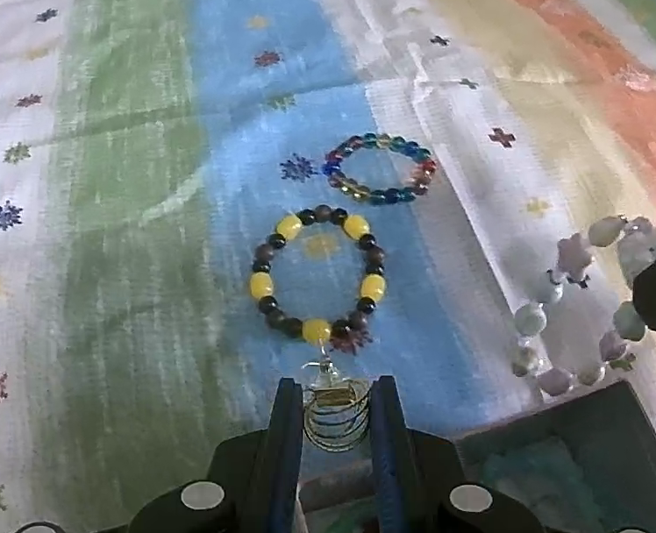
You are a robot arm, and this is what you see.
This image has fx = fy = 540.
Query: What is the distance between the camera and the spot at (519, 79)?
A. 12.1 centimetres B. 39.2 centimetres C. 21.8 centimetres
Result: B. 39.2 centimetres
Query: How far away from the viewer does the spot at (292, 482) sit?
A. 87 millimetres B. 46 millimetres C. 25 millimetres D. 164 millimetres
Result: A. 87 millimetres
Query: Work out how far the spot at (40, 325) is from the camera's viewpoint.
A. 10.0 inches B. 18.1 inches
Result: A. 10.0 inches
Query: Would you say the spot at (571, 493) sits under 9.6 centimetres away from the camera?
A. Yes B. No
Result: B. No
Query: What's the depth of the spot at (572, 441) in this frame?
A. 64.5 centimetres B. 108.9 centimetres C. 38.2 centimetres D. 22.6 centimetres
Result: D. 22.6 centimetres
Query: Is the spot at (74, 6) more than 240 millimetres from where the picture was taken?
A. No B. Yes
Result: B. Yes
